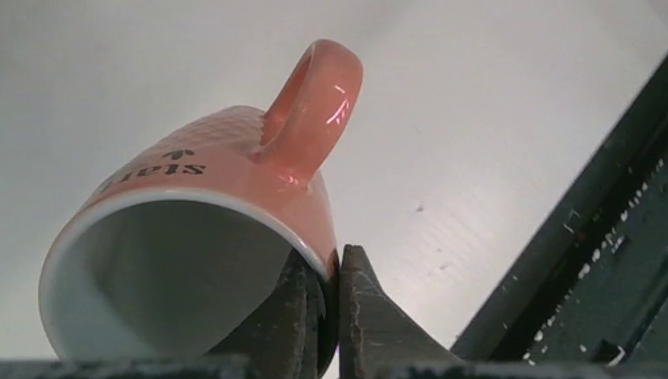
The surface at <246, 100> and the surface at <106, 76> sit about 7 centimetres from each other.
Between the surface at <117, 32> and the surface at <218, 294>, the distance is 19 centimetres.
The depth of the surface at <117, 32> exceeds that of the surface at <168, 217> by 13 centimetres.
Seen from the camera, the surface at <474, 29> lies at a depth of 35 centimetres.
